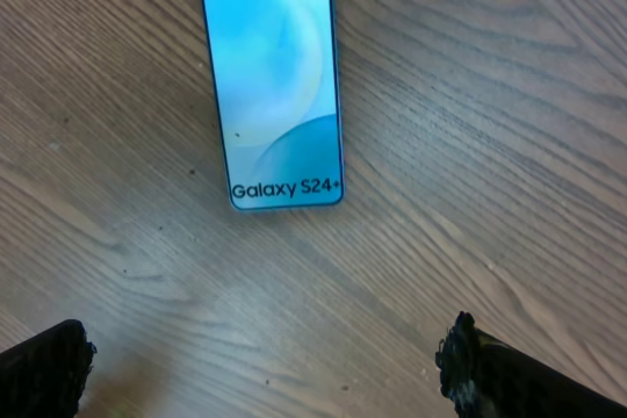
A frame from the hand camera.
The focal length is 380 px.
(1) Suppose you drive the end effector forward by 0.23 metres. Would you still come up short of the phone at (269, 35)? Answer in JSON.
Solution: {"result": false}
